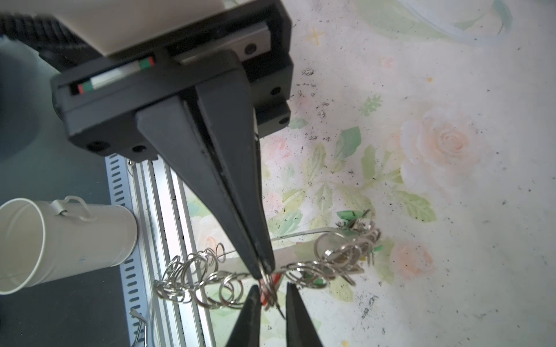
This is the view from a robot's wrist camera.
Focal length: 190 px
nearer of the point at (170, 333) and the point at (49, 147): point at (170, 333)
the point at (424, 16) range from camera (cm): 28.5
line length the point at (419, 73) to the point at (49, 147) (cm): 65.3
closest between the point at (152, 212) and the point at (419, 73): point at (419, 73)
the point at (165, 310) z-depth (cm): 28.9
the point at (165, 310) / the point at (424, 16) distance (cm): 55.6
